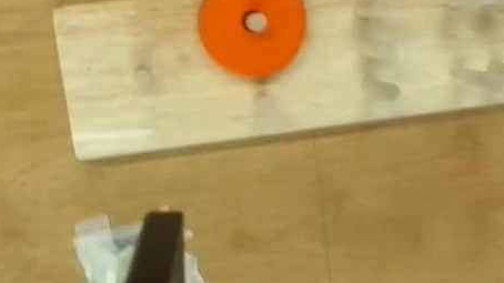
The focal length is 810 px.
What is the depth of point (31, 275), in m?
0.299
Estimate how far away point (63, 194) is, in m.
0.296
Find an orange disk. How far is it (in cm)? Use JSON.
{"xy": [251, 7], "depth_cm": 27.7}
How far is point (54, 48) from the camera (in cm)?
28.8
